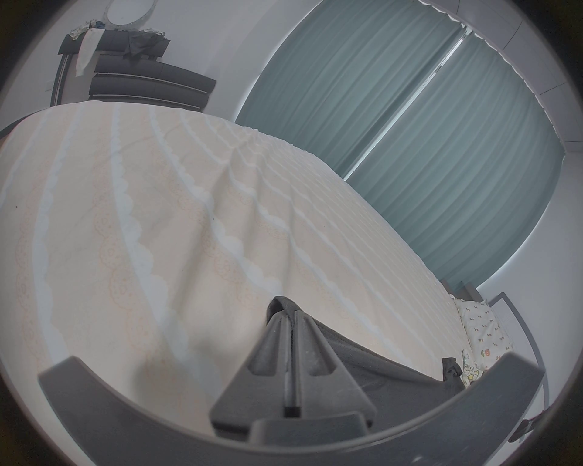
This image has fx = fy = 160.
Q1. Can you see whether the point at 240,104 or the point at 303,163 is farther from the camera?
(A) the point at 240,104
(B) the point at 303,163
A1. A

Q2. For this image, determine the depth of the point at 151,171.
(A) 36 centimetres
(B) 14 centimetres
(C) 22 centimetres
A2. B

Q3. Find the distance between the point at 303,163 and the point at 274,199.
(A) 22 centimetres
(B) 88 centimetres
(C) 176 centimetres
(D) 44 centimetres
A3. D

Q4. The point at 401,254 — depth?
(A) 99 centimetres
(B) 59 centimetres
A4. B

